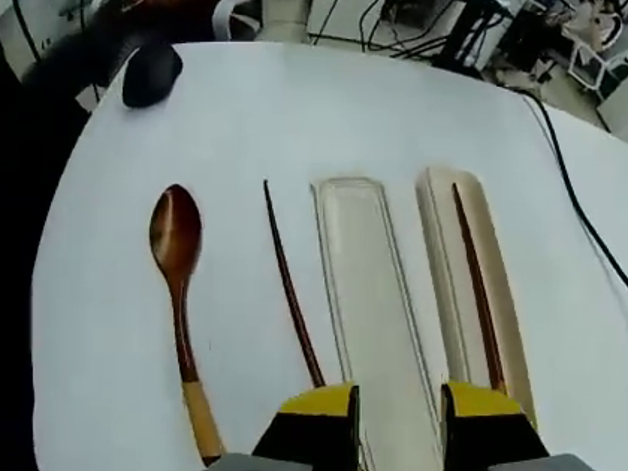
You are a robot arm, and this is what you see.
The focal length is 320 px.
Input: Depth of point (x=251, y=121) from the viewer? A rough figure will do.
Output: 27 cm
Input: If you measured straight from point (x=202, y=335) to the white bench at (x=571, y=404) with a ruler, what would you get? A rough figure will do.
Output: 30 cm
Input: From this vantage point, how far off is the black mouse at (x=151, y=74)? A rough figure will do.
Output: 26 cm
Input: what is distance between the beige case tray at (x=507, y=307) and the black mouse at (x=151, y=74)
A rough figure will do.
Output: 38 cm
